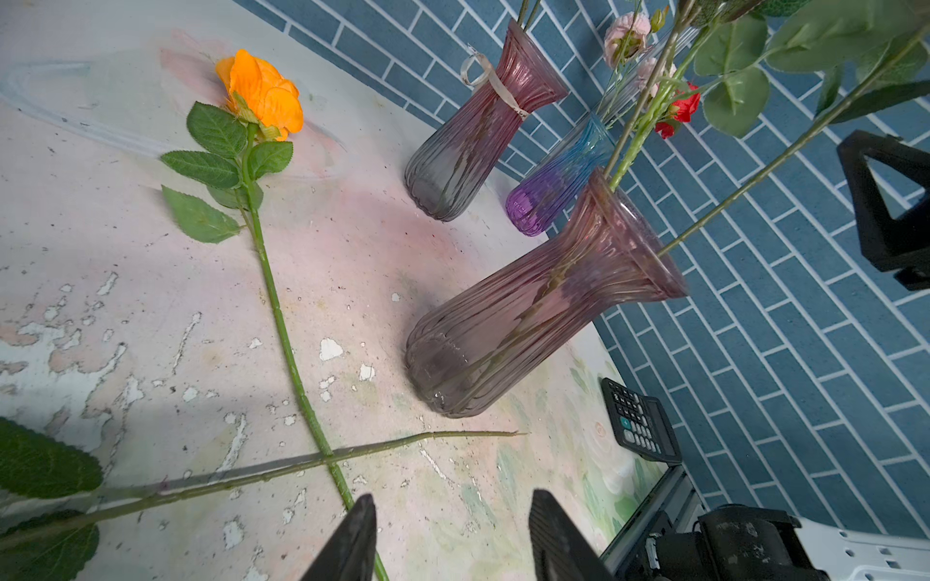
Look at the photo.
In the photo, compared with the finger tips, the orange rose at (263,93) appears higher.
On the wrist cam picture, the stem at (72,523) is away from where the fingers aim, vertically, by 1.9 inches down.
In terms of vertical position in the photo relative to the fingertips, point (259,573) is further down.
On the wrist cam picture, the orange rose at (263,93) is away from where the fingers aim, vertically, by 4.9 inches up.
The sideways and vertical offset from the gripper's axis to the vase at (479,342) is 1.0 inches to the right and 2.0 inches down.
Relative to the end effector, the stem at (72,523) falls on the left.
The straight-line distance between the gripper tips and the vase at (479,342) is 7.1 inches.
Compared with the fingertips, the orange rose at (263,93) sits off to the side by 6.6 inches to the left.
